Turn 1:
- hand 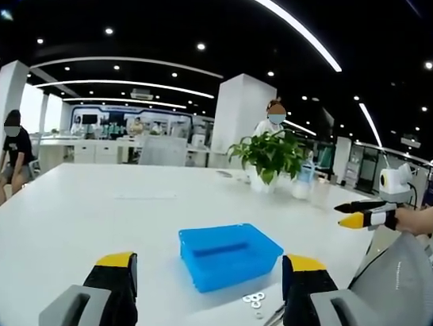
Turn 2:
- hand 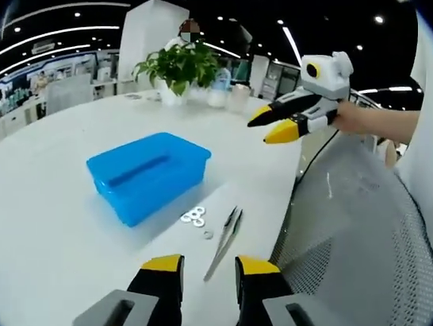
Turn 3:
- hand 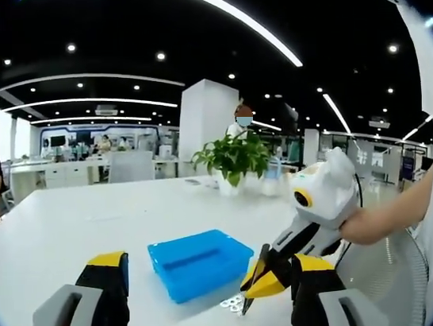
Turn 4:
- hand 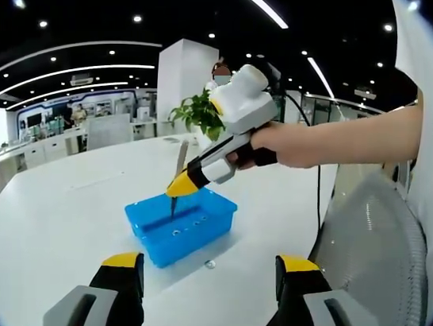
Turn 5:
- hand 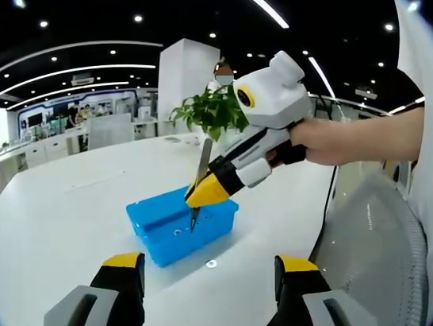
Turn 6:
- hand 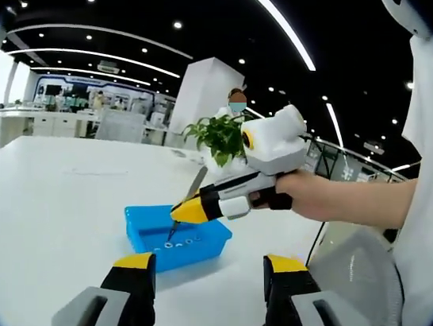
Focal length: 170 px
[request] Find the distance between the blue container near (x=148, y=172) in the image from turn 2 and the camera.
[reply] 280 mm.
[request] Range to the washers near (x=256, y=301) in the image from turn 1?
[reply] Estimated at 191 mm.
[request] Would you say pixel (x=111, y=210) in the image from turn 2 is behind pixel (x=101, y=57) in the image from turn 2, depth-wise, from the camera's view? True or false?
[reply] false
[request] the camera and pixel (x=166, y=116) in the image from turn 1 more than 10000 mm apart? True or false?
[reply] false
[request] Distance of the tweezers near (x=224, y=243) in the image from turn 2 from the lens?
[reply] Somewhere near 191 mm.
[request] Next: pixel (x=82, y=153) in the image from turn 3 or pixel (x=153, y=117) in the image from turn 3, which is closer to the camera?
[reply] Pixel (x=82, y=153) in the image from turn 3, it seems.
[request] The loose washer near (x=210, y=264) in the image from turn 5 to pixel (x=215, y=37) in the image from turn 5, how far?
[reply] I get 3734 mm.
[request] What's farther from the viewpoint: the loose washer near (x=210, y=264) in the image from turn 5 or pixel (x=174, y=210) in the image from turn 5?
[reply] The more distant is pixel (x=174, y=210) in the image from turn 5.
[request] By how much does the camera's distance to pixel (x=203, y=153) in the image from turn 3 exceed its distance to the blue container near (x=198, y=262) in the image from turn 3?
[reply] Looks like 561 mm.
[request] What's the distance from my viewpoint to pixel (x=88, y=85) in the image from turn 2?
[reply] Roughly 1085 mm from the viewpoint.
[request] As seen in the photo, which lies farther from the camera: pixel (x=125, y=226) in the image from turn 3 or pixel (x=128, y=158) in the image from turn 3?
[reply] Pixel (x=128, y=158) in the image from turn 3 sits farther back.
